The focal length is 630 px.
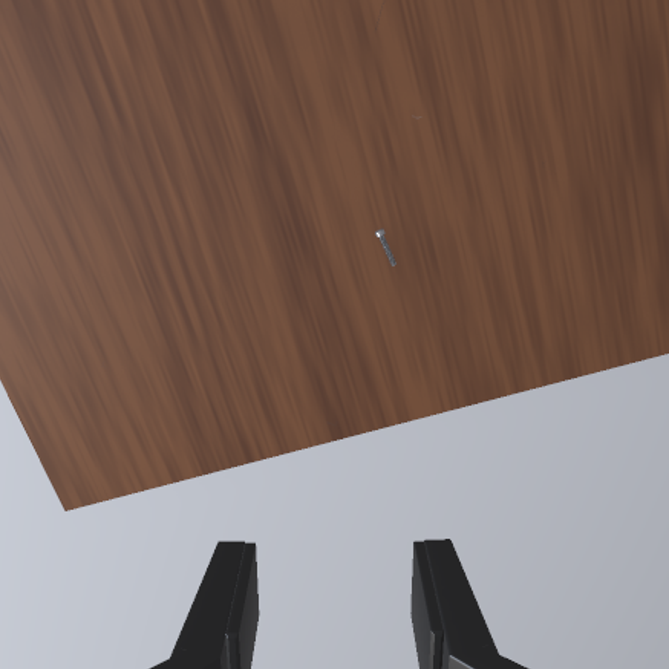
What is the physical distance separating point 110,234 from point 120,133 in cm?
5.1

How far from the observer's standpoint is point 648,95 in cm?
30.8

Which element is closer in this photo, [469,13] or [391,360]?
[469,13]

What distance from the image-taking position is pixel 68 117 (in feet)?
1.025

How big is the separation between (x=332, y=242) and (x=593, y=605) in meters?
0.288

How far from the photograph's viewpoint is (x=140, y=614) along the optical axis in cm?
40.7

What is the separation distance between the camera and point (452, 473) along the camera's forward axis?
0.375 meters

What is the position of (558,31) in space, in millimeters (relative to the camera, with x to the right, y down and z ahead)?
(106, -144, 299)

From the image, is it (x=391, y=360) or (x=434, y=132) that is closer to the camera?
(x=434, y=132)

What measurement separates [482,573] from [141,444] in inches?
8.82

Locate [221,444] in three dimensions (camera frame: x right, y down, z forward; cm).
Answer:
(-6.5, 6.4, 36.8)

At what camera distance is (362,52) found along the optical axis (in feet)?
0.993

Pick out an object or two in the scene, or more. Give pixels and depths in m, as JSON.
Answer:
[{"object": "bolt", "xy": [386, 247], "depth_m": 0.328}]

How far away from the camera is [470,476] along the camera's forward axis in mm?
376

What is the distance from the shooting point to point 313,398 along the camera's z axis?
35.9 cm

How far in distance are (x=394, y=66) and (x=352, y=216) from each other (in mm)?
74

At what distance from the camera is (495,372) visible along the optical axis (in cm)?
35.4
